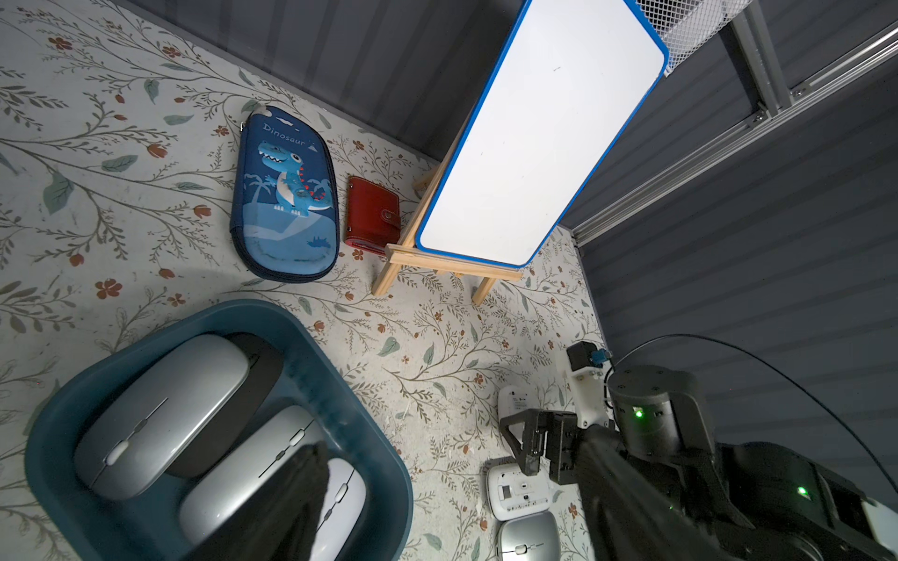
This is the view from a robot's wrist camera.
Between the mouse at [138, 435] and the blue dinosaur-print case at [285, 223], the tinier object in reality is the mouse.
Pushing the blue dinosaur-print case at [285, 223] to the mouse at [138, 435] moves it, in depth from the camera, closer
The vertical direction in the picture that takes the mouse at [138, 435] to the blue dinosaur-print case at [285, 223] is up.
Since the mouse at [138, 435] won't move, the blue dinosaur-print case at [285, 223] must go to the left in the image to meet it.
